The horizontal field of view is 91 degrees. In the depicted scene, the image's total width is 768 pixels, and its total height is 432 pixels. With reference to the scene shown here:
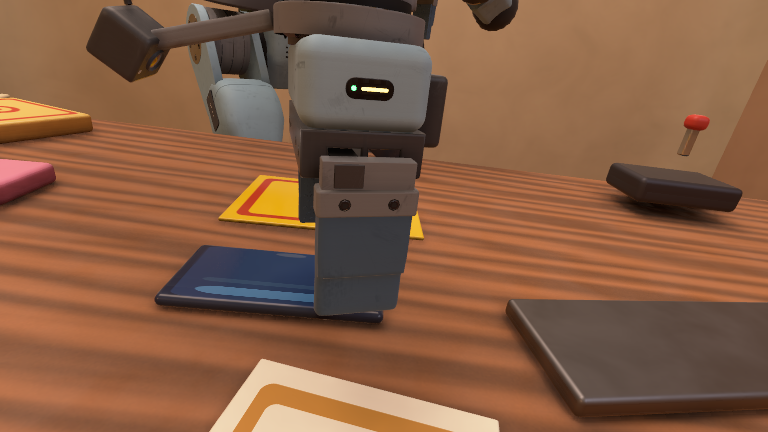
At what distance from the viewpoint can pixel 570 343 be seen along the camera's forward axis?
0.769 feet

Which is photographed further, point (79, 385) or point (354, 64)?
point (79, 385)

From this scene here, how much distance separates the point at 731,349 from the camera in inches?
9.74

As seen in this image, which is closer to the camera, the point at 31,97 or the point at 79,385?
the point at 79,385

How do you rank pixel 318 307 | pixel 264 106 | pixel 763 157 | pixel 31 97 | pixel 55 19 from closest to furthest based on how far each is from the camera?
pixel 318 307 → pixel 264 106 → pixel 763 157 → pixel 55 19 → pixel 31 97

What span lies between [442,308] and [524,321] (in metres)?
0.056

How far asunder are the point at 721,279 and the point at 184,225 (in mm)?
517

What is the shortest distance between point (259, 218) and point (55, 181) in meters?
0.236

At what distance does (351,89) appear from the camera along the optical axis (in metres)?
0.144

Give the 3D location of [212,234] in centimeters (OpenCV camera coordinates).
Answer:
(-15.3, 1.7, 33.8)

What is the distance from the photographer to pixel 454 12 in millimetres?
2095

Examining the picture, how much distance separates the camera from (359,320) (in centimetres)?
24.7

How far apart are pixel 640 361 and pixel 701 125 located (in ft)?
1.446

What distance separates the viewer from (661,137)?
2314 mm

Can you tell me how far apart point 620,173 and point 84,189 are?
26.74 inches

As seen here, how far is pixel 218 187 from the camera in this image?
0.443 m

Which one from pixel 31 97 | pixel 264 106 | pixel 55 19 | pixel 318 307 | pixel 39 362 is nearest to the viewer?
pixel 318 307

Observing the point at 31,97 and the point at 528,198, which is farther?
the point at 31,97

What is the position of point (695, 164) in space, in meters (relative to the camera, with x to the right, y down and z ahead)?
(1.947, -0.322, 2.370)

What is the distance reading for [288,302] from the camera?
24.8cm

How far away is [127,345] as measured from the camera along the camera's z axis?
211mm

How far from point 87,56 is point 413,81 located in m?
2.901

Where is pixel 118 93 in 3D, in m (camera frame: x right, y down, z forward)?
(-1.636, -0.755, 2.336)
